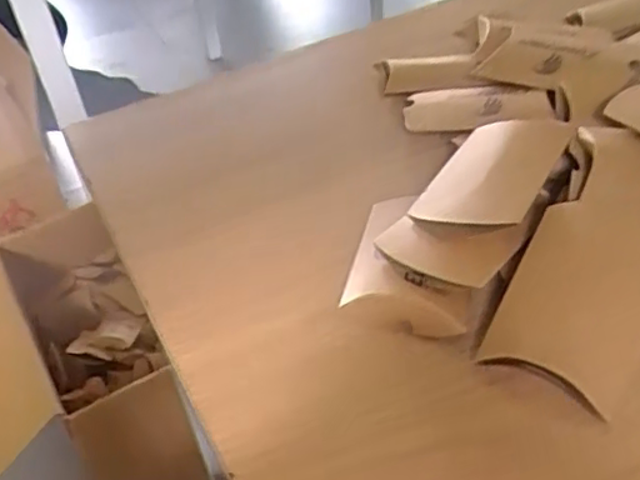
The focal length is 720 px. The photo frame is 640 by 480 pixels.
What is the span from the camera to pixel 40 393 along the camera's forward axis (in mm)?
1162

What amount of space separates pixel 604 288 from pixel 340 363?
0.377 feet

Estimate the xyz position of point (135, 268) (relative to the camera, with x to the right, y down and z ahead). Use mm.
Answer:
(-97, 15, 380)

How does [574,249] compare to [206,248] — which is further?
[206,248]

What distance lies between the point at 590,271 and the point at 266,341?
14.6 centimetres

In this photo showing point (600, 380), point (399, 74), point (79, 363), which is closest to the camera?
point (600, 380)

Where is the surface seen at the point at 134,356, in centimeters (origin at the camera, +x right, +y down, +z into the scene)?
(-23.7, 14.9, 92.2)

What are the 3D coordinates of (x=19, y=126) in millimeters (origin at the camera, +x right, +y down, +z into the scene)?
(-496, -187, 1178)

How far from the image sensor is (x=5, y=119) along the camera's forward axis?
118.1 centimetres

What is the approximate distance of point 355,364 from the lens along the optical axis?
31.3cm

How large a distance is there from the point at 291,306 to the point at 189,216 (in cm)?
9.4

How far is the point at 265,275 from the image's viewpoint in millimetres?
372

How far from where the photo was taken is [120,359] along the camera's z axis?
3.033 ft

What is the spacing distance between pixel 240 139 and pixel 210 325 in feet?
0.466

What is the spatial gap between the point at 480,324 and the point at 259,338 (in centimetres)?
10.2

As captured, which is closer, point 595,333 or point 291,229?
point 595,333

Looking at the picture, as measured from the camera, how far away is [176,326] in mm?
347

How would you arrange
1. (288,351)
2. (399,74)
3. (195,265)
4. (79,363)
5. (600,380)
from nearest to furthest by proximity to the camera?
1. (600,380)
2. (288,351)
3. (195,265)
4. (399,74)
5. (79,363)

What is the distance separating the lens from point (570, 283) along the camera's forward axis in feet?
0.994

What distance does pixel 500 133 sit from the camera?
37.2 cm

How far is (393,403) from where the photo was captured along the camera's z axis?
0.298 metres

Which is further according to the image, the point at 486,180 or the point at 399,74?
the point at 399,74

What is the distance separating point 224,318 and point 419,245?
0.101m
